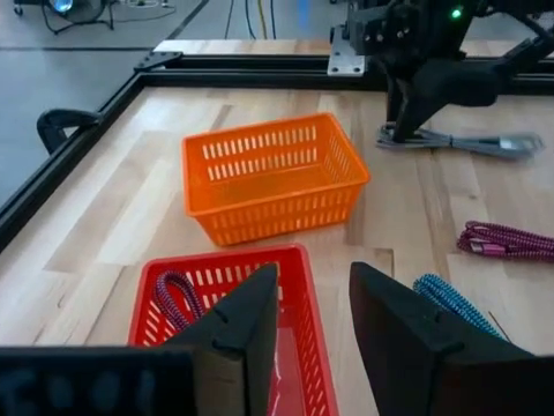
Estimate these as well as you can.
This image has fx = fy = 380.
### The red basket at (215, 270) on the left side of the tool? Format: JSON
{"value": true}

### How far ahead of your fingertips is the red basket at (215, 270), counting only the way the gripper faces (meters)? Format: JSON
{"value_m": 0.137}

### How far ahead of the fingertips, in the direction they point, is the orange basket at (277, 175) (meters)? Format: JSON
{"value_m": 0.292}

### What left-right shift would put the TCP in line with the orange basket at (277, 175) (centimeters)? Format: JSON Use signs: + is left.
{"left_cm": 1.3}

